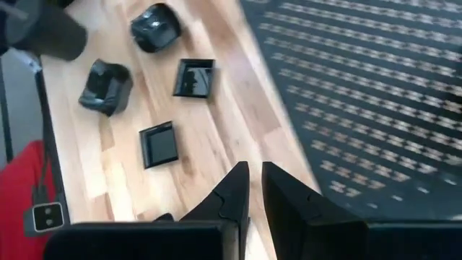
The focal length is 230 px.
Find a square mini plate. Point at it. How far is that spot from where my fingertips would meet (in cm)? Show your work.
Where the fingertips would meet: at (257, 170), depth ≈ 10.9 cm
Square mini plate: at (157, 136), depth ≈ 37.0 cm
Ahead = object depth - fingertip depth = 37.0 - 10.9 = 26.1 cm
Right of the fingertips ≈ -13.4 cm
Down from the fingertips ≈ -0.9 cm
Distance = √(ahead² + right² + down²) = √(26.1² + (-13.4)² + (-0.9)²) = 29.4 cm
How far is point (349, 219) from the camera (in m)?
0.056
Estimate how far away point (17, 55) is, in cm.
48.8
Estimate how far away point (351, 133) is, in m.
0.168
